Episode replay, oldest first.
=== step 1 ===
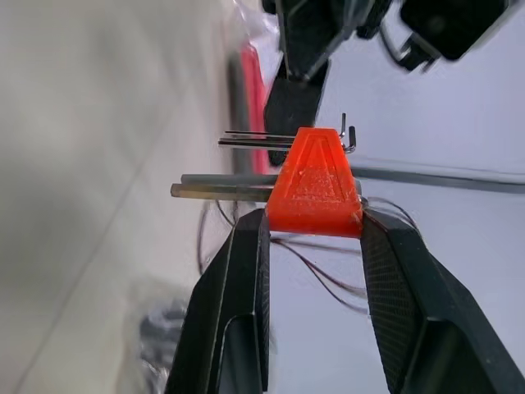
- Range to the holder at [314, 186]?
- 10.5 cm
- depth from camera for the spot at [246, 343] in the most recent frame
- 6.2 cm
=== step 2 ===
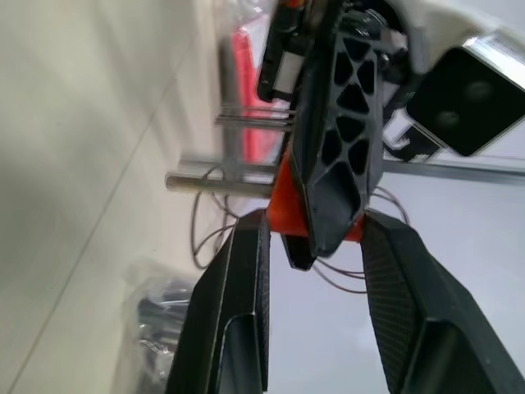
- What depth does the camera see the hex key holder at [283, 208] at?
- 9.3 cm
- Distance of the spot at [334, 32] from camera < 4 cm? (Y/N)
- N
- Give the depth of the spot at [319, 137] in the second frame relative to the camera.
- 8.5 cm
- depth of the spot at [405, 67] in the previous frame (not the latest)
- 19.0 cm
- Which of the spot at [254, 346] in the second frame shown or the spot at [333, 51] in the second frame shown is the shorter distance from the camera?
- the spot at [254, 346] in the second frame shown
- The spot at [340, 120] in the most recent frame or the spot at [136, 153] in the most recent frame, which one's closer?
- the spot at [340, 120] in the most recent frame
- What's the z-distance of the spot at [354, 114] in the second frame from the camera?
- 8.8 cm
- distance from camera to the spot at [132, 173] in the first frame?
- 23.1 cm
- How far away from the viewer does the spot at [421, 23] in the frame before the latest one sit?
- 15.6 cm
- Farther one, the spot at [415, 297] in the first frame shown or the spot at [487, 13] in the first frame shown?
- the spot at [487, 13] in the first frame shown
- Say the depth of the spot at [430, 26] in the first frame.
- 15.5 cm
